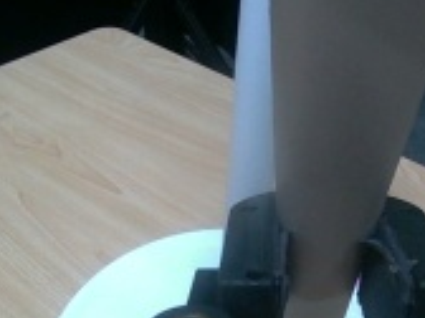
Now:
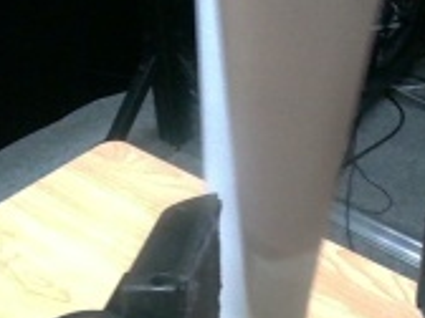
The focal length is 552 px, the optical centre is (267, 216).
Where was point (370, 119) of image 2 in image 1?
hidden
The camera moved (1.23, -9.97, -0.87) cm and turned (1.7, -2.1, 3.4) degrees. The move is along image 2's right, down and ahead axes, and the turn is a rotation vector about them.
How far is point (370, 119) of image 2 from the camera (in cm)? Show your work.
Match in image 1: hidden, so can't triangulate
Depth ≈ 182.1 cm
